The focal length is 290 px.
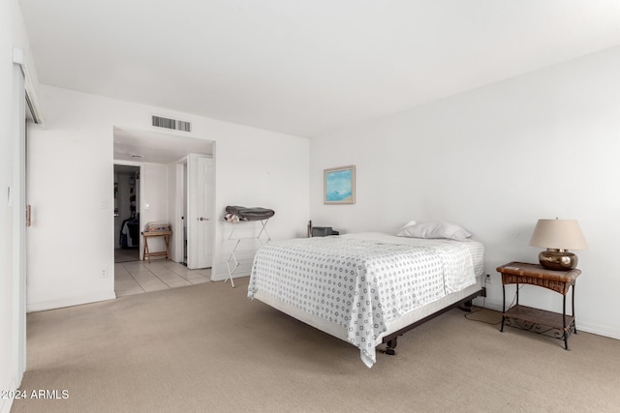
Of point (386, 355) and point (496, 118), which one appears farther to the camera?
point (496, 118)

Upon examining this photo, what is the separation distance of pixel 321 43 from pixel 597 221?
3.13 m

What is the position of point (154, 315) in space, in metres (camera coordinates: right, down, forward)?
(-1.72, 1.21, 3.20)

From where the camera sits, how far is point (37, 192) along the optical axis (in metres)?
3.40

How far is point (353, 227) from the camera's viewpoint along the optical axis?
5.16 meters

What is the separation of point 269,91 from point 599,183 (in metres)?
3.65

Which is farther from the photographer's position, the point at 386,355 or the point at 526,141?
the point at 526,141

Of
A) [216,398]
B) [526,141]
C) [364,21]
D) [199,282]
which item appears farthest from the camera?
[199,282]

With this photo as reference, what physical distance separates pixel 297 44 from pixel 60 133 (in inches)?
123

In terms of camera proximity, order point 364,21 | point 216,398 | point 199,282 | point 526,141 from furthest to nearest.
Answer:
point 199,282
point 526,141
point 364,21
point 216,398

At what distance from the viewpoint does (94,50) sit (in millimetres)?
2752

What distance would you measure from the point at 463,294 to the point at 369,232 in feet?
5.52

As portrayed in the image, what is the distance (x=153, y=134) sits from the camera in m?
4.38

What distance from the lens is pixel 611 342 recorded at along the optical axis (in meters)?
2.58

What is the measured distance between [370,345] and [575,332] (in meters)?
2.29

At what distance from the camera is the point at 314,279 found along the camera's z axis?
2486mm

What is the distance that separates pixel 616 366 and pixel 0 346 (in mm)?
4035

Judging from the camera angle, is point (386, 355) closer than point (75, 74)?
Yes

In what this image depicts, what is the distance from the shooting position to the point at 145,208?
6.64m

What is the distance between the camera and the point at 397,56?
2867 millimetres

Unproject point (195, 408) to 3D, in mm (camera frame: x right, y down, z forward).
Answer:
(-680, 1200, 1716)

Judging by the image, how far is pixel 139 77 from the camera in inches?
130

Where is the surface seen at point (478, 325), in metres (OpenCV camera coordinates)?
(1.73, 1.23, 2.98)
